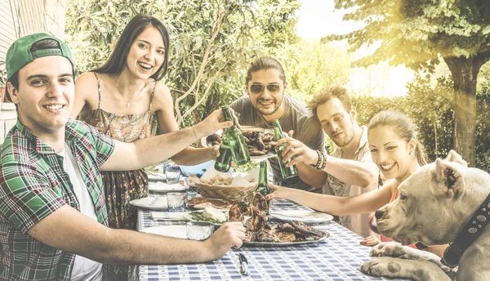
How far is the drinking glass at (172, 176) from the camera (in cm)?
296.1
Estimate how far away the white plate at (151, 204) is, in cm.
225.4
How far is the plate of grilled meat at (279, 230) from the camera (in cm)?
174.7
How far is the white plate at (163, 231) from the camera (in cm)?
175.4
